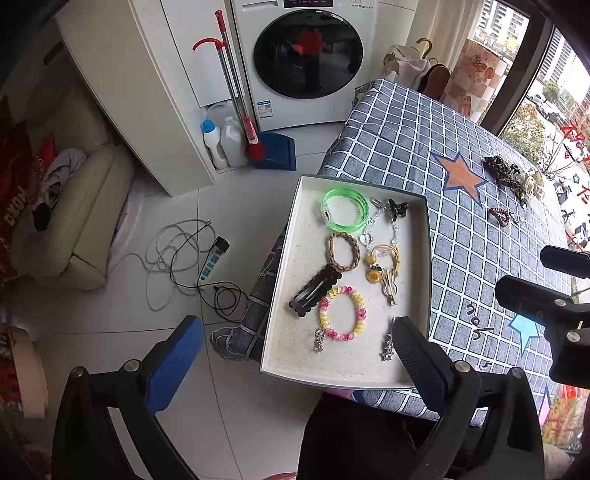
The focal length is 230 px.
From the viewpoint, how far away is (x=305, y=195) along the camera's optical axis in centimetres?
36.8

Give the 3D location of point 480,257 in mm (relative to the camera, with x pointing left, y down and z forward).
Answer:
(-335, 9, 318)

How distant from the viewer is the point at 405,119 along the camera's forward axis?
1.453 feet

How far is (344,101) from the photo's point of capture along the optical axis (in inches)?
39.91

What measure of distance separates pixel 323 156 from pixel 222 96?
0.619 m

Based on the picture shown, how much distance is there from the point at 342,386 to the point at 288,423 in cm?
68.1

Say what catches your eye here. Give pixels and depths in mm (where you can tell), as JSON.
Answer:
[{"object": "yellow flower tie", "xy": [384, 262]}, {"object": "power strip", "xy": [214, 259], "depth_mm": 924}, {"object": "washing machine", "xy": [306, 63], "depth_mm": 761}, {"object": "green bangle", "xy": [345, 209]}, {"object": "black hair clip", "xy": [313, 292], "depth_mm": 306}, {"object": "shallow cream tray", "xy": [288, 259], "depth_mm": 332}]

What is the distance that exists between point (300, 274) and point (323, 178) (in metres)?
0.154

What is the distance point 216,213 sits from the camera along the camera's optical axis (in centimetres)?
102.1

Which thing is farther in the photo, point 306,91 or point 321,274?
point 306,91

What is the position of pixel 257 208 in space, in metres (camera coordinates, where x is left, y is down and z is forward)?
(0.184, -0.199, 1.020)

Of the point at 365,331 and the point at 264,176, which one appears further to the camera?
the point at 264,176

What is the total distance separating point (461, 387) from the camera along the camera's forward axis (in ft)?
0.171

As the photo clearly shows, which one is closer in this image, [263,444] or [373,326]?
[373,326]

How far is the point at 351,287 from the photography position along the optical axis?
0.995ft

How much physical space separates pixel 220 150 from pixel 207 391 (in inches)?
43.21

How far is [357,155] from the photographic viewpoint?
0.393 meters

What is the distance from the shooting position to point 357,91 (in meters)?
0.559
